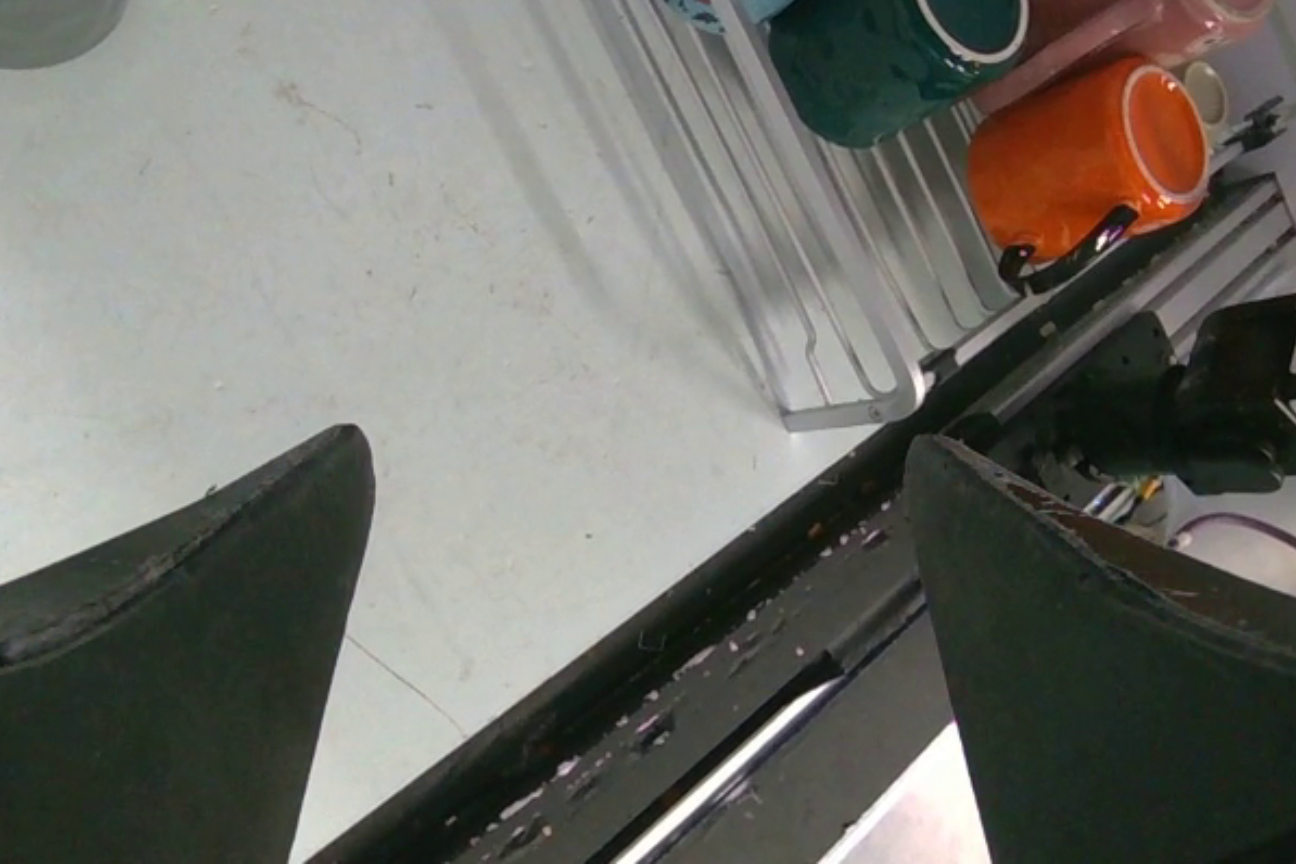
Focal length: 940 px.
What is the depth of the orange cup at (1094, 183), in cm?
47.6
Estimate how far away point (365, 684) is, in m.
0.36
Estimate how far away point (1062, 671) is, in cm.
9.3
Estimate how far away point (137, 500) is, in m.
0.34
